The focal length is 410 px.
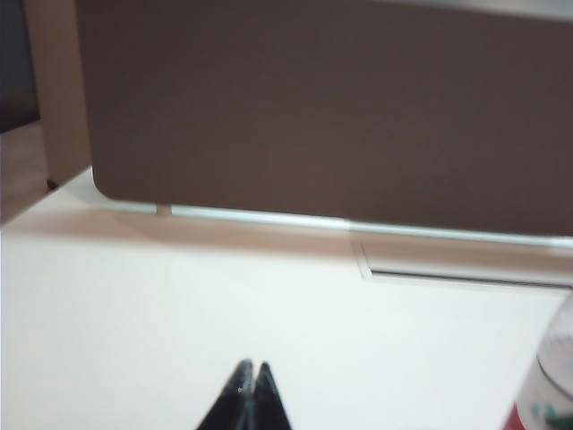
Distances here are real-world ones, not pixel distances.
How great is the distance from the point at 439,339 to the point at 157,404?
28.4cm

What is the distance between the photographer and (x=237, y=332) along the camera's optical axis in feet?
1.36

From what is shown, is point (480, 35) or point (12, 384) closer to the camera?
point (12, 384)

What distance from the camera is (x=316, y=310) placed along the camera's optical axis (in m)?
0.46

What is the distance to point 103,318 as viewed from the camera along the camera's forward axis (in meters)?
0.42

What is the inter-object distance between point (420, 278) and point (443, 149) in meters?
0.19

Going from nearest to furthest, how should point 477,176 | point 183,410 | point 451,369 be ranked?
point 183,410
point 451,369
point 477,176

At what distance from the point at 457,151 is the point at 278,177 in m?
0.26

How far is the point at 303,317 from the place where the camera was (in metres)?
0.45

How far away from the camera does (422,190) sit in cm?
62.4

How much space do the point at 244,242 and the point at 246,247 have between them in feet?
0.05

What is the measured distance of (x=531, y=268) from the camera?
603mm

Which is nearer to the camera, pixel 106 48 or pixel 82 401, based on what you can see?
pixel 82 401

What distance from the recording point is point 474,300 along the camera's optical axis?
20.01 inches

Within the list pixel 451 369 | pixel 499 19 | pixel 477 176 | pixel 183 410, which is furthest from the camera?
pixel 477 176

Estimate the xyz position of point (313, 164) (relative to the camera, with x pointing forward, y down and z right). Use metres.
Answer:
(0.602, -0.077, 0.029)

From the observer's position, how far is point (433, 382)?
37.4 centimetres

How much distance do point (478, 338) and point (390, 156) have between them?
0.28m

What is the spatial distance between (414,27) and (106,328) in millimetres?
495

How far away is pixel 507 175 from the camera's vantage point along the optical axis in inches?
24.05

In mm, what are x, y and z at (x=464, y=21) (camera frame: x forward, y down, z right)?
(506, -242, 211)

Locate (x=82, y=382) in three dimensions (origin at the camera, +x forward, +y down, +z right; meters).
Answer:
(0.340, 0.139, -0.176)

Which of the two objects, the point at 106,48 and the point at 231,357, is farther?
the point at 106,48
